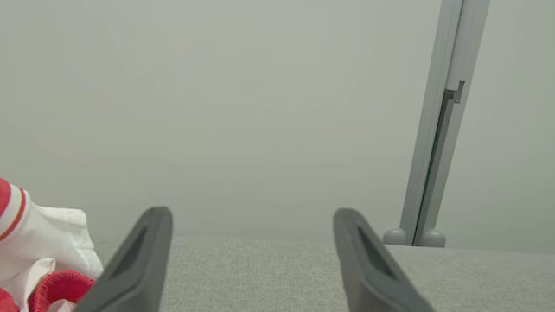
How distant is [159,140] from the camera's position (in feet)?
2.312

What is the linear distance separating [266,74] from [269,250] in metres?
0.327

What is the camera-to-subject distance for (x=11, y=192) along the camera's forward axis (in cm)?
28.2

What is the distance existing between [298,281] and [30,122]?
22.19 inches

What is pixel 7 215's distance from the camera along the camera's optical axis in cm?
26.9

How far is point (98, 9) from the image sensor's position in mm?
643

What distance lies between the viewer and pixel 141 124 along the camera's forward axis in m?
0.697

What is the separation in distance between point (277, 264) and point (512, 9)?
1.734 ft

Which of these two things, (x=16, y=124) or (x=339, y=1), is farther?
(x=16, y=124)

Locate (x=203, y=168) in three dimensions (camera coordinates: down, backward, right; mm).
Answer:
(23, -720, -126)

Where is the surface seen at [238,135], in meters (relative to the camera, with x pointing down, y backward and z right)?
(-0.033, -0.701, -0.065)

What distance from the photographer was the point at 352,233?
9.3 centimetres

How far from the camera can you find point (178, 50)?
66.2 centimetres

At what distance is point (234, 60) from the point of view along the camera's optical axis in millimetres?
665

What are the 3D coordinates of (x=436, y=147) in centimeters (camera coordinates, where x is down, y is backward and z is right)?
(-1.3, -72.1, 26.8)

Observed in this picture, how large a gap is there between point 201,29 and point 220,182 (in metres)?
0.249

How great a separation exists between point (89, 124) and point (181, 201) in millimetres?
200

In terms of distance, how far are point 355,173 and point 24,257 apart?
1.756ft

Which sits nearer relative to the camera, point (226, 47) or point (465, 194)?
point (226, 47)

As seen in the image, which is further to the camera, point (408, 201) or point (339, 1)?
point (408, 201)

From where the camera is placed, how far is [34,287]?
0.896ft
